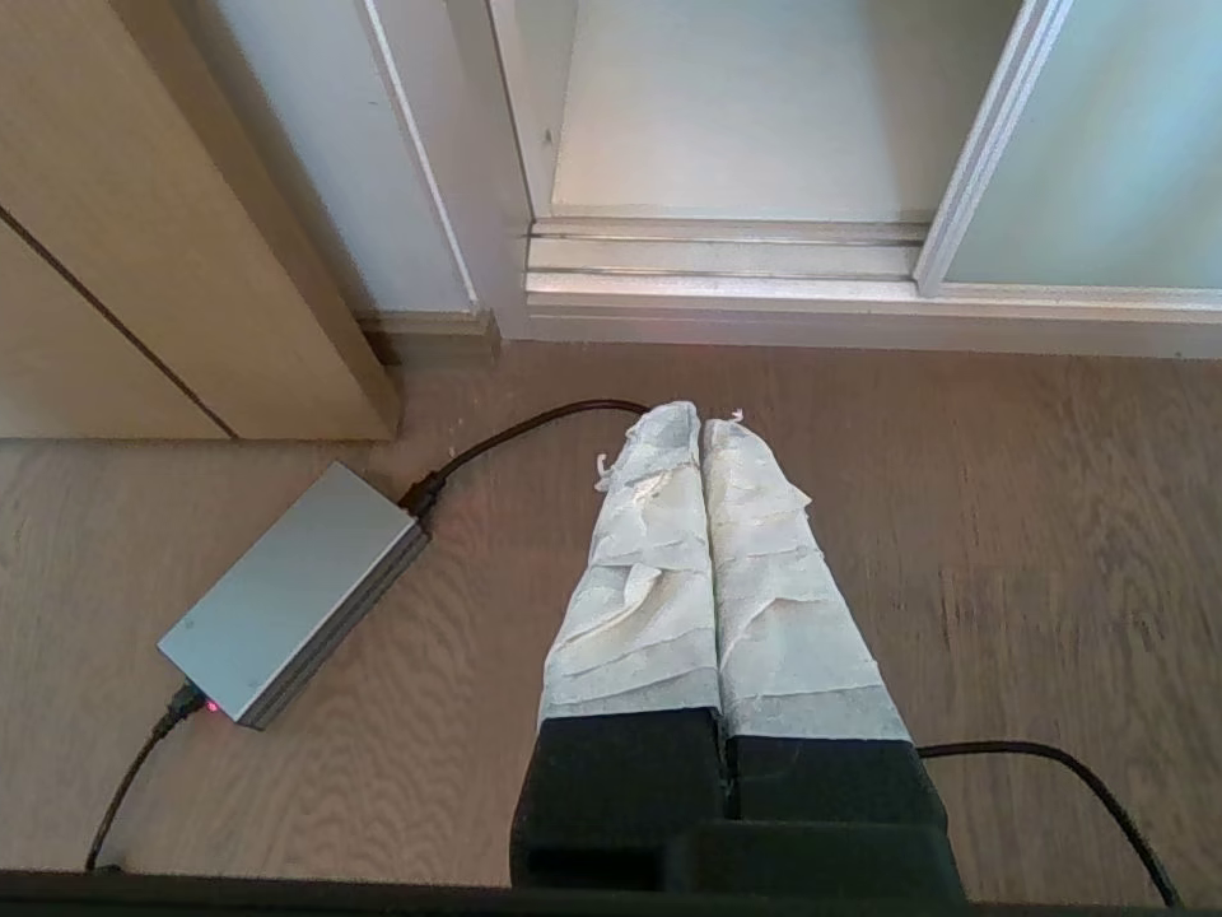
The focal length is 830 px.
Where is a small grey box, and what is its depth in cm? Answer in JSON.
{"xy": [259, 632], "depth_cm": 67.5}
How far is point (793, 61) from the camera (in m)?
0.899
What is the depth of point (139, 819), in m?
0.673
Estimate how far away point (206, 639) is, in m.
0.672
